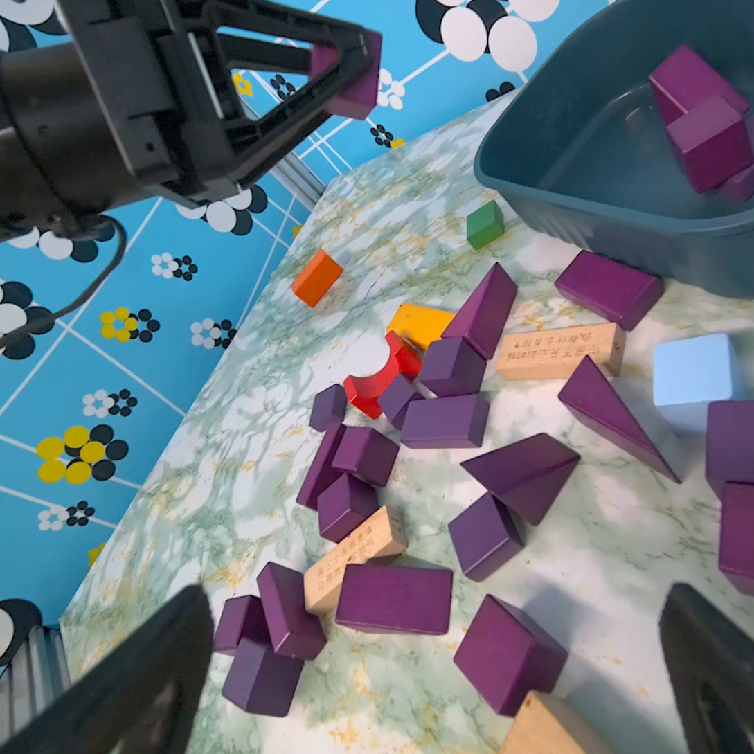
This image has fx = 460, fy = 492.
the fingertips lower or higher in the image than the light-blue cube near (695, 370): Lower
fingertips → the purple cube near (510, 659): 11.1 centimeters
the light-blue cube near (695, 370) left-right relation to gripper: Right
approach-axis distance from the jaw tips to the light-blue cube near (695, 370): 10.8 centimeters
